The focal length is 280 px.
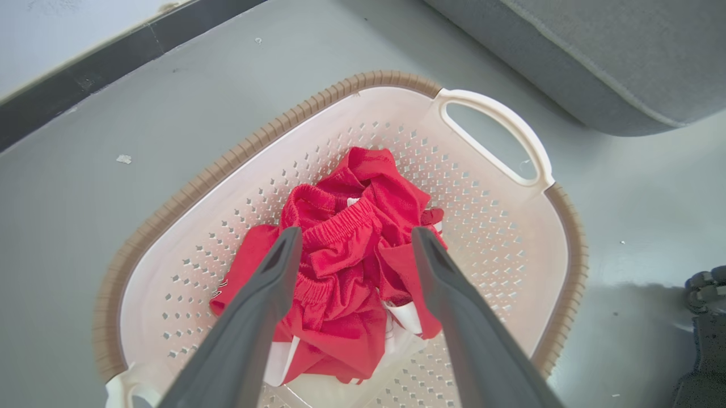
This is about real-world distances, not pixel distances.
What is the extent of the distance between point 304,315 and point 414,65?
1.391 feet

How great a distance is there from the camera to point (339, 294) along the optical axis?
198 mm

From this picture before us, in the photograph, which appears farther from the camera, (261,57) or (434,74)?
(434,74)

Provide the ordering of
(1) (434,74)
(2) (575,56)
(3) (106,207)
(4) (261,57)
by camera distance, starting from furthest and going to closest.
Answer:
(1) (434,74)
(4) (261,57)
(2) (575,56)
(3) (106,207)

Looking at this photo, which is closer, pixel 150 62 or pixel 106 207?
pixel 106 207

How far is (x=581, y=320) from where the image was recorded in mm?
343

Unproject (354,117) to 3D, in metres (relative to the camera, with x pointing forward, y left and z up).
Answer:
(0.242, 0.007, 0.070)

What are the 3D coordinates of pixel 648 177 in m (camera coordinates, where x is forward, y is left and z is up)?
(0.436, -0.471, 0.033)

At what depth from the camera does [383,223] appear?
0.230 m

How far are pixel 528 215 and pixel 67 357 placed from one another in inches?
17.03

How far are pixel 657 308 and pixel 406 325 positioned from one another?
40.9 cm

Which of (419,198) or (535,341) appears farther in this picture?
(419,198)

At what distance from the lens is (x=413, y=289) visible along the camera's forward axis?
0.657ft

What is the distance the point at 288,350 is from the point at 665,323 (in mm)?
495

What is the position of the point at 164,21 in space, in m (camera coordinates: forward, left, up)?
(0.346, 0.257, 0.229)

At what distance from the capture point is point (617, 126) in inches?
14.00

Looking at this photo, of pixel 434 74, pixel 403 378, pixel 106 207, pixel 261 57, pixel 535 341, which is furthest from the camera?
pixel 434 74

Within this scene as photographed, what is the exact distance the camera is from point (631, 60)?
29.6cm

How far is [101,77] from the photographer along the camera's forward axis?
1.087 feet

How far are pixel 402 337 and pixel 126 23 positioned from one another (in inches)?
18.55

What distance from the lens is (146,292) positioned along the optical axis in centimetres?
16.0

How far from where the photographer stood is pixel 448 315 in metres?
0.075

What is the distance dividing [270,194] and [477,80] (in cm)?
41.4
